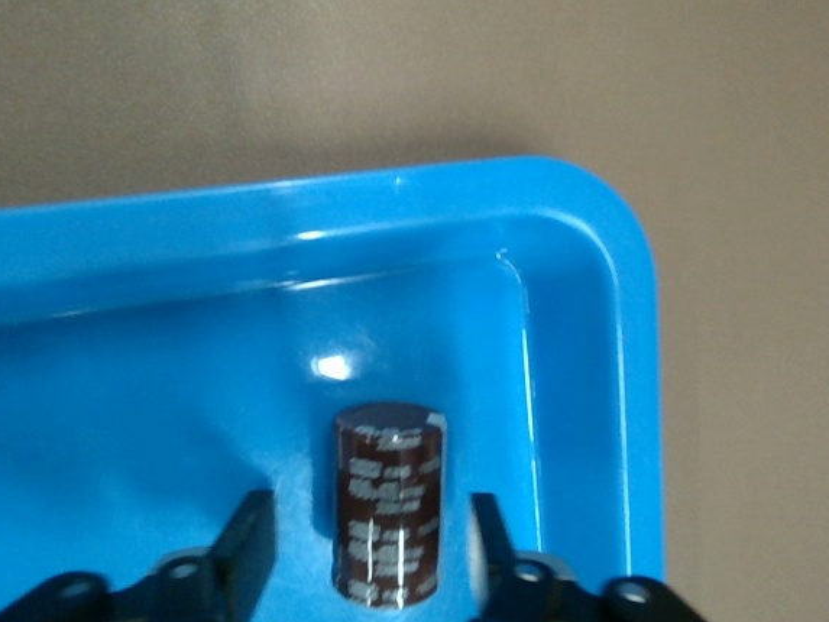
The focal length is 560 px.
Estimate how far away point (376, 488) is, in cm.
13.7
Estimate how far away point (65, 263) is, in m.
0.10
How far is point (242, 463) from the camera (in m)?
0.15
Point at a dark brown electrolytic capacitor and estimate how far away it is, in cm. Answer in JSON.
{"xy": [388, 507], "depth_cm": 13.7}
